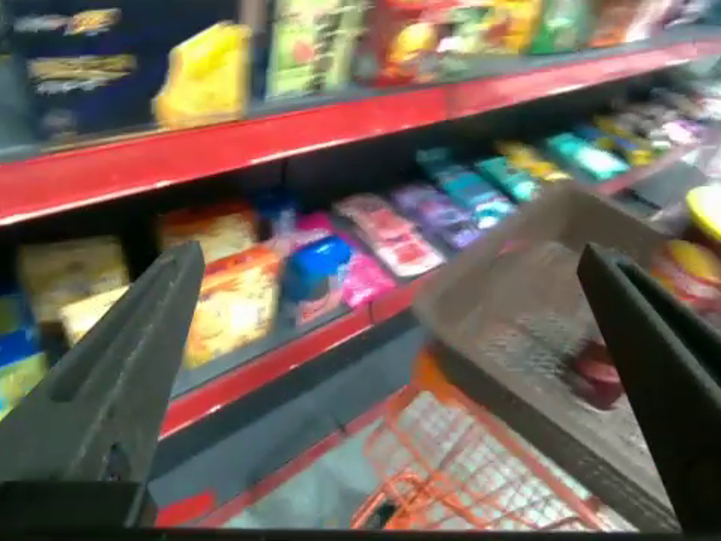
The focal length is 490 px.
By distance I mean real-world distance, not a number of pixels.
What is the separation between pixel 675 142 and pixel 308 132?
1.432 meters

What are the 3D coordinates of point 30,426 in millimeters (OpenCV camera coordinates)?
(-47, 22, 70)

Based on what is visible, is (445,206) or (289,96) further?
(445,206)

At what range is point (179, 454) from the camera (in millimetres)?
936

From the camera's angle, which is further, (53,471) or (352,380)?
(352,380)

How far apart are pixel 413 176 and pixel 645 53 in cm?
48.3

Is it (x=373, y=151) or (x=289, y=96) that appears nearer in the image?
(x=289, y=96)

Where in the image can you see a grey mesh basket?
(558, 323)

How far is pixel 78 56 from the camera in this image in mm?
321

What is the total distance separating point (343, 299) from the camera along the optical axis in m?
0.829

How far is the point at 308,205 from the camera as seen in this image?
0.916 metres

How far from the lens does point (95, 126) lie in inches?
13.96

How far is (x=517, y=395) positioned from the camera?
0.370 meters

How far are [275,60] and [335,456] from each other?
0.965 meters

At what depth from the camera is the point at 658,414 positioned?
9.2cm

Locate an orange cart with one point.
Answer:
[482,451]

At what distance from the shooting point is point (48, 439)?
0.223 feet

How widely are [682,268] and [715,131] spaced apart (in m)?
1.362

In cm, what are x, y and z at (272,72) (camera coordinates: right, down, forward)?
(-7.9, -17.6, 43.8)
